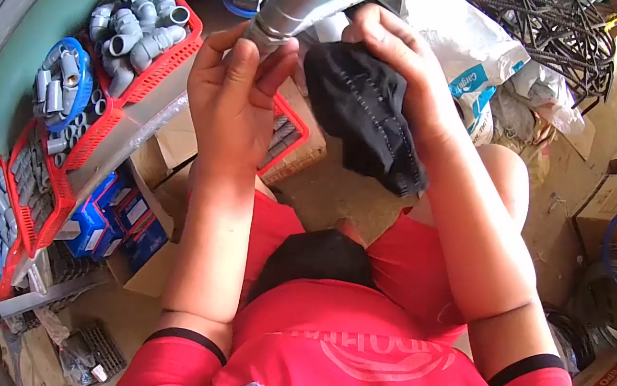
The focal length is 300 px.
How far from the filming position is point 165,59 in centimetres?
40.4

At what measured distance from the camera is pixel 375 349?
0.880 ft

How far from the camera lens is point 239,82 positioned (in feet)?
0.695

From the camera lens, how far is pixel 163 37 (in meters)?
0.352

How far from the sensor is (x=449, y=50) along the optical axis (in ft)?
1.965

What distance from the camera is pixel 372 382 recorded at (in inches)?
8.35

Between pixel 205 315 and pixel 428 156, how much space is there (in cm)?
30.7

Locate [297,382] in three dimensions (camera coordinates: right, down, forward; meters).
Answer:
(-0.009, 0.148, 0.196)

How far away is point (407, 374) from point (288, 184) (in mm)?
919

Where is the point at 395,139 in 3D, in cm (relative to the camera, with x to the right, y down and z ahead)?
(6.1, -3.8, 19.9)

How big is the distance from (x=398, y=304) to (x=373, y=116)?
0.292m

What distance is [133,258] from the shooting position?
3.021ft

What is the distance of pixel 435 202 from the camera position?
0.272 metres

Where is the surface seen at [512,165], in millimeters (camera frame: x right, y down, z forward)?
(268, -40, 321)

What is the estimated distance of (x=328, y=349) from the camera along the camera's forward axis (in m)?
0.255
